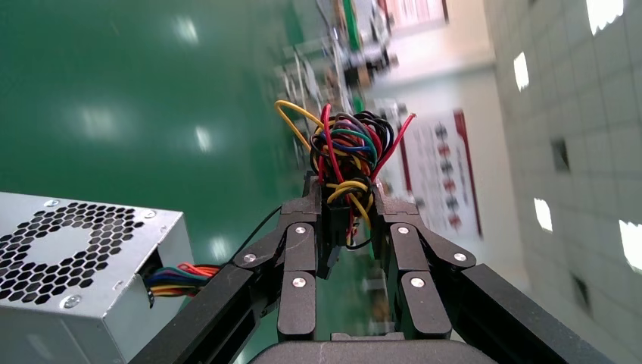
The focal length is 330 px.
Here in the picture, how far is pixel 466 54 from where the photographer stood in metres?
5.84

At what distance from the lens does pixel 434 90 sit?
5.95 metres

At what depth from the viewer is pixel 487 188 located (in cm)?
621.8

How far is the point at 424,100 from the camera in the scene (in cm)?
598.0

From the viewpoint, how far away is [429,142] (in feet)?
19.50

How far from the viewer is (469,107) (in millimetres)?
5956
